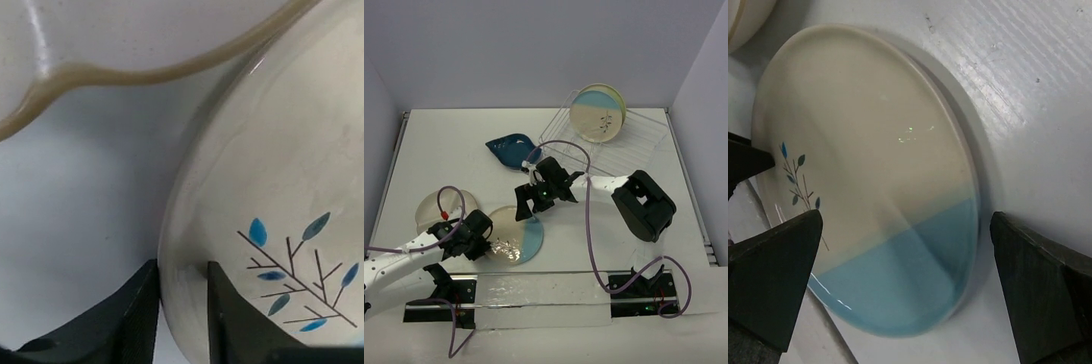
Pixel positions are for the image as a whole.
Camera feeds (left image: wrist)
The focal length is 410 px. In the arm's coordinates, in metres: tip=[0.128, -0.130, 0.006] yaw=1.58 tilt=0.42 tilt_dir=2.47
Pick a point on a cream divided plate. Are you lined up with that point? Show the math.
Cream divided plate: at (22, 27)
Where the gripper would land: (181, 266)
Error right in the picture: about -0.038 m
Error up in the picture: about 0.081 m
Picture right, in the arm's axes = (cos(yaw), sin(yaw)) = (cos(1.58), sin(1.58)) = (-0.009, 1.000)
Picture up, in the arm's axes = (-sin(yaw), cos(yaw)) = (-1.000, -0.009)
Move = error right * picture right + error up * picture up = -0.038 * (-0.009, 1.000) + 0.081 * (-1.000, -0.009) = (-0.081, -0.039) m
New position = tip + move = (0.128, -0.130) + (-0.081, -0.039) = (0.047, -0.169) m
Distance to move = sqrt((-0.081)^2 + (-0.039)^2) = 0.090 m
Lined up (within 0.02 m)? 0.090 >= 0.02, so no
